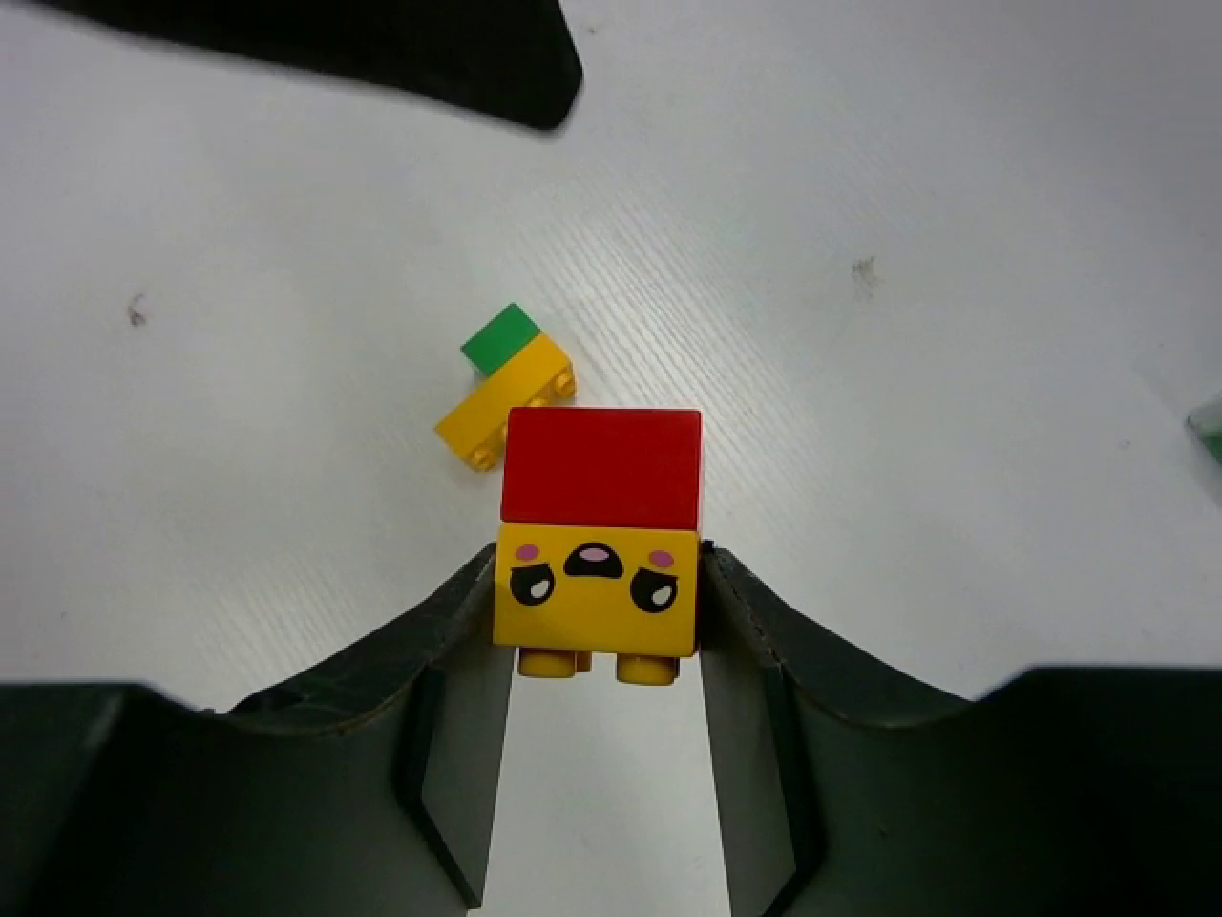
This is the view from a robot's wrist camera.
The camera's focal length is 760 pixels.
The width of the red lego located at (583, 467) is 1.8 cm.
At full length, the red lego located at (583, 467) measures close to 3.1 cm.
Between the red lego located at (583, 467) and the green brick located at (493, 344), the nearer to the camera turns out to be the red lego.
